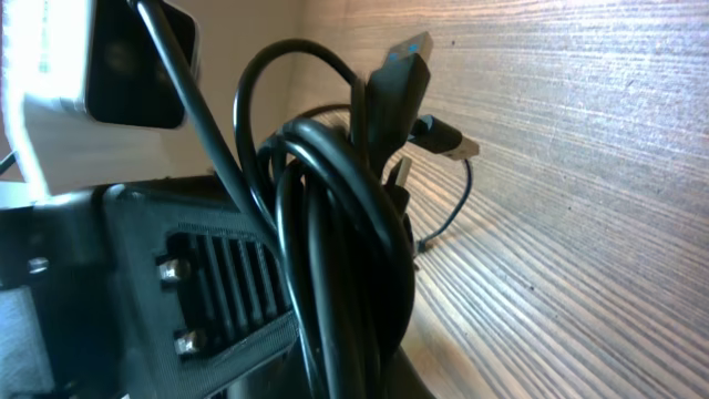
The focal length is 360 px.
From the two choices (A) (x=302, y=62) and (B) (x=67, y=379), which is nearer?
(B) (x=67, y=379)

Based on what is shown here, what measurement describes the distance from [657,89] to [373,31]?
0.33m

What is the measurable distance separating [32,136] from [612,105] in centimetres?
25.2

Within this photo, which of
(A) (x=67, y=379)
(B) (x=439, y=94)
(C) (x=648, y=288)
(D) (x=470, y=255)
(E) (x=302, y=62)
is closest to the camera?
(A) (x=67, y=379)

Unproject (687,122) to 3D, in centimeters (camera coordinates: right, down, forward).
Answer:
(15.2, -3.4, 16.1)

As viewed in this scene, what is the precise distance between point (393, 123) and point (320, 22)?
0.60 m

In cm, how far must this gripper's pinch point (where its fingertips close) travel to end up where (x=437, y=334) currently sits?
24.2

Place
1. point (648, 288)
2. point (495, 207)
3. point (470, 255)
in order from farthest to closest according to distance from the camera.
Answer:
point (470, 255), point (495, 207), point (648, 288)

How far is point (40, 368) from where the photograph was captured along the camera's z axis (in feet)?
0.28

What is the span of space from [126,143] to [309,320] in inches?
4.12

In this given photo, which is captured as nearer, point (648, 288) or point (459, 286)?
point (648, 288)

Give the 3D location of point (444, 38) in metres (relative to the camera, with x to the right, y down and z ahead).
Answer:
(0.083, -0.143, 0.318)

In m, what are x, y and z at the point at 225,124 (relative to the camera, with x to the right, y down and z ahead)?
(-0.265, -0.156, 0.756)

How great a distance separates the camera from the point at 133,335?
9.0 cm

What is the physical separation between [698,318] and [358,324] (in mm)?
175

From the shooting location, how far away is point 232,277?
9.6 cm

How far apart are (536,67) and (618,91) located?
5.8cm

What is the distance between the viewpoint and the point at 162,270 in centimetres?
9.1

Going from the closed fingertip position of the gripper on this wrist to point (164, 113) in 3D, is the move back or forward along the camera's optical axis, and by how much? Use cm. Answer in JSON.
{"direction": "forward", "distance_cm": 3.3}

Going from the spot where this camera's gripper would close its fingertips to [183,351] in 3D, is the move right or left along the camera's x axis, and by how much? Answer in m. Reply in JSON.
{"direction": "left", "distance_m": 0.042}

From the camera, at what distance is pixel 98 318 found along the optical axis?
0.09m

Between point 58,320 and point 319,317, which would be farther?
point 58,320

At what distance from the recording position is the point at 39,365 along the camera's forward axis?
0.09m

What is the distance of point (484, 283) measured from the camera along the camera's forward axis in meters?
0.26

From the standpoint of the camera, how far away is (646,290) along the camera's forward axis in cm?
17.2

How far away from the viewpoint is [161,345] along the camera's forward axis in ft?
0.30

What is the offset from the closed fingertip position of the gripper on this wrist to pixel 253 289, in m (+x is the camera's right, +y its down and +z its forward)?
(-0.026, -0.010, 0.003)
